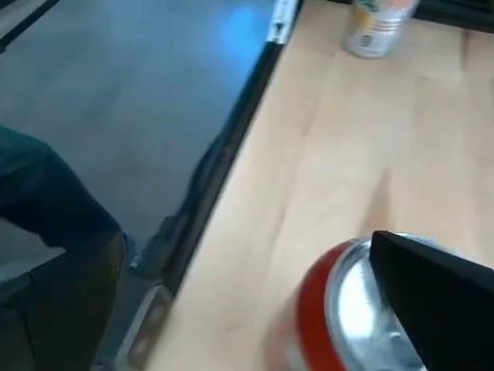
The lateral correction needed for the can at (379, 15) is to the right.
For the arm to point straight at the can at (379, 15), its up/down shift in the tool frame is 96 mm up.
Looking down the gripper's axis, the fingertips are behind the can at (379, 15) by 260 mm.
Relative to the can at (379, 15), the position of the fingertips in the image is lower.
